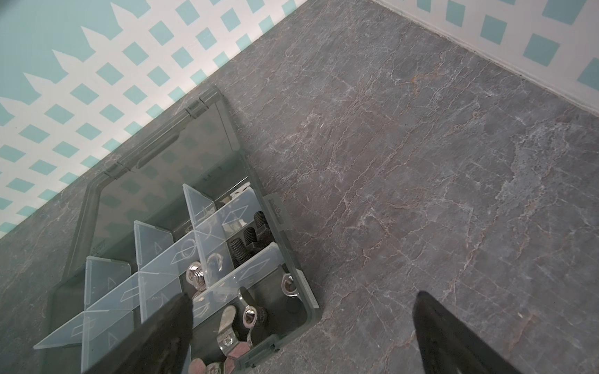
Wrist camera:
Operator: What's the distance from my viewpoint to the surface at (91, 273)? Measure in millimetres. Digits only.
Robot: 284
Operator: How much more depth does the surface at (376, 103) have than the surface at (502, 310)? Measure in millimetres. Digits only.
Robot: 115
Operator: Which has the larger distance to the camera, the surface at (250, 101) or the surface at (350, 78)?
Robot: surface at (250, 101)
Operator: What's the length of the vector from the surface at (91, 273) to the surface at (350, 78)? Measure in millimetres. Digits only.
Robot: 404
